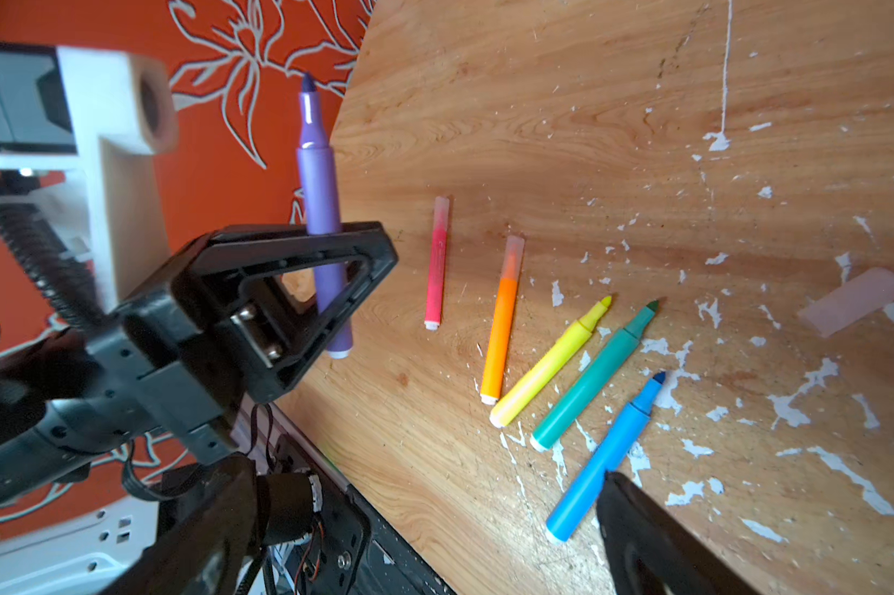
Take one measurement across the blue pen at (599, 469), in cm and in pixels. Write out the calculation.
Actual size: about 12.1 cm
Edges: (552, 538), (665, 373)
Size in pixels = sqrt((665 - 552)^2 + (538 - 373)^2) = 200 px
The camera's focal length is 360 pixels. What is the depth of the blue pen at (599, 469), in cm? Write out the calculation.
Distance = focal length * actual size / size in pixels = 360 * 12.1 / 200 = 21.8 cm
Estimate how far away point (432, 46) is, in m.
0.507
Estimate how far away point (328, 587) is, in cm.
36.1
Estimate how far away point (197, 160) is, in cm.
55.4
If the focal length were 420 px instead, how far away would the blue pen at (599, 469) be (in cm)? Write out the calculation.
Distance = focal length * actual size / size in pixels = 420 * 12.1 / 200 = 25.4 cm
